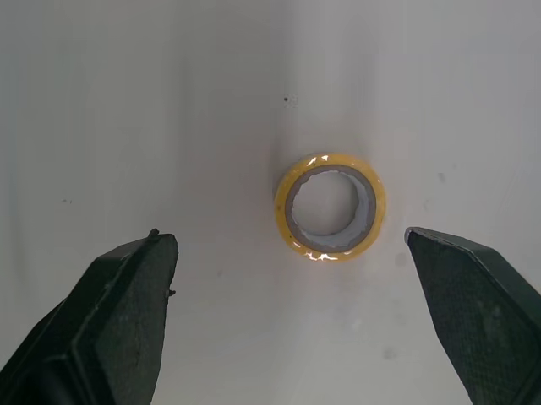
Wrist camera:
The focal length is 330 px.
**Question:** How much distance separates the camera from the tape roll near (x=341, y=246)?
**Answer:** approximately 13.6 centimetres

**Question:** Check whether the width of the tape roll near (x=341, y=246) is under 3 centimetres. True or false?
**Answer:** false

